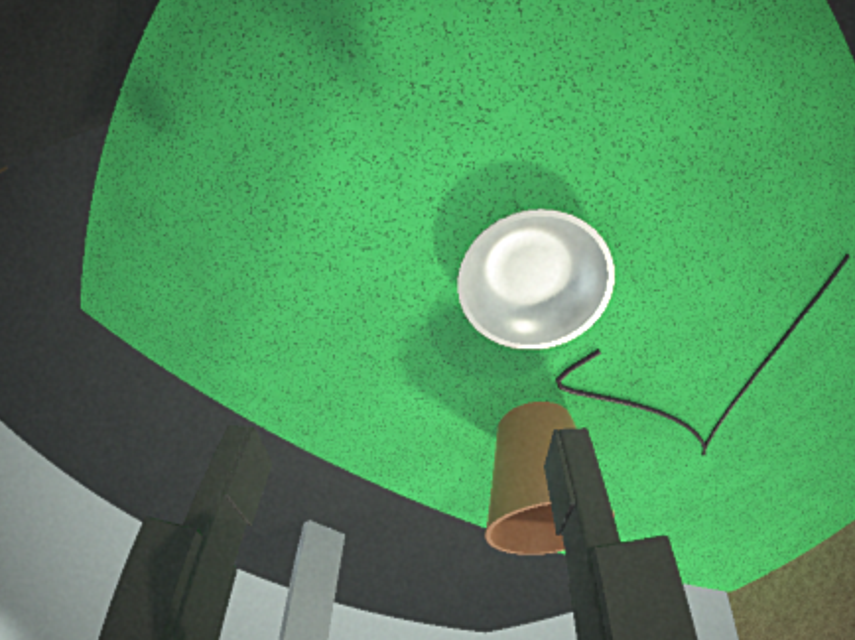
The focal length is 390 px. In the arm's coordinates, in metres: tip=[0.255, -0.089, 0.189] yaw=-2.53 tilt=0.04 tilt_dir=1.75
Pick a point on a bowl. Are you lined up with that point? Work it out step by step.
Bowl: at (534, 278)
Going straight down, the gripper lands at: (424, 273)
Error right in the picture ≈ 0.060 m
Error up in the picture ≈ -0.001 m
Picture right, in the arm's axes = (cos(yaw), sin(yaw)) = (cos(-2.53), sin(-2.53)) = (-0.819, -0.574)
Picture up, in the arm's axes = (-sin(yaw), cos(yaw)) = (0.574, -0.819)
Move = error right · picture right + error up · picture up = 0.060 · (-0.819, -0.574) + (-0.001) · (0.574, -0.819) = (-0.050, -0.034) m
New position = tip + move = (0.255, -0.089) + (-0.050, -0.034) = (0.205, -0.123) m
Distance to move = √((-0.050)² + (-0.034)²) = 0.060 m
Lined up (within 0.02 m)? 0.060 ≥ 0.02, so no
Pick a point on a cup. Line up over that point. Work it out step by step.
Cup: at (525, 481)
Going straight down, the gripper lands at: (424, 273)
Error right in the picture ≈ 0.059 m
Error up in the picture ≈ -0.097 m
Picture right, in the arm's axes = (cos(yaw), sin(yaw)) = (cos(-2.53), sin(-2.53)) = (-0.819, -0.574)
Picture up, in the arm's axes = (-sin(yaw), cos(yaw)) = (0.574, -0.819)
Move = error right · picture right + error up · picture up = 0.059 · (-0.819, -0.574) + (-0.097) · (0.574, -0.819) = (-0.104, 0.046) m
New position = tip + move = (0.255, -0.089) + (-0.104, 0.046) = (0.151, -0.043) m
Distance to move = √((-0.104)² + 0.046²) = 0.114 m
Lined up to begin with (within 0.02 m)? 0.114 ≥ 0.02, so no
